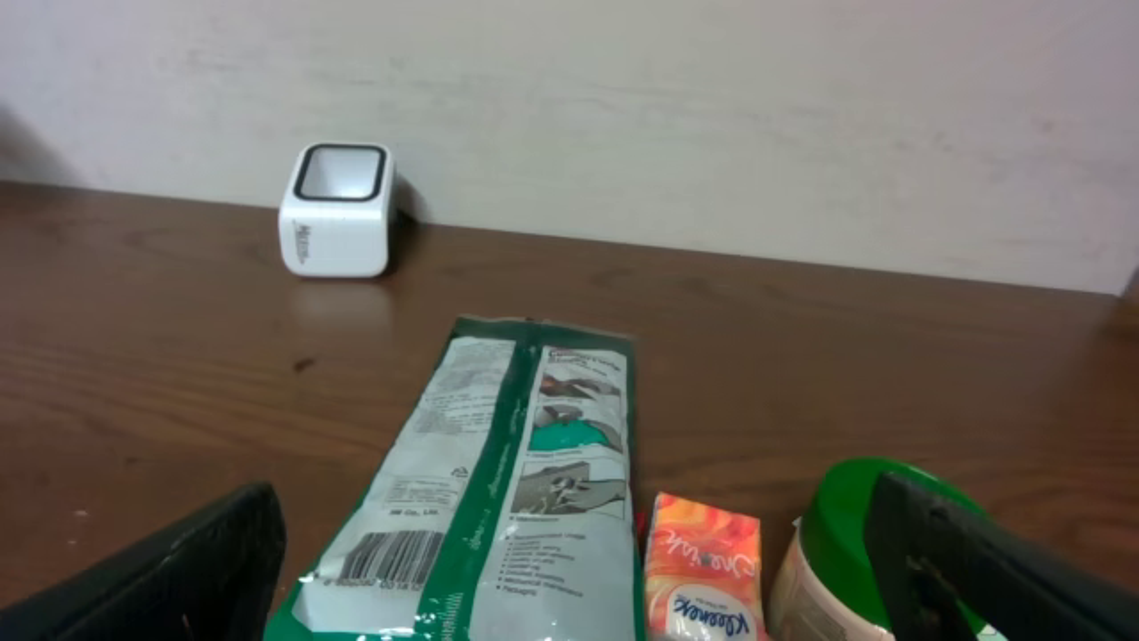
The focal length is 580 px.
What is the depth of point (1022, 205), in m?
0.569
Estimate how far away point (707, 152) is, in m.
0.568
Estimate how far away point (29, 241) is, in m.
0.519
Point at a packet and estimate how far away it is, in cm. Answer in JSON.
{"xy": [508, 472], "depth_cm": 28.5}
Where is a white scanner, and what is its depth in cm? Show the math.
Location: (335, 210)
Edge pixels: (280, 208), (394, 212)
Span in pixels = sqrt((394 - 280)**2 + (212 - 208)**2) = 114 px
True span ~ 9.2 cm
Depth = focal length * true span / span in pixels = 580 * 9.2 / 114 = 46.8 cm
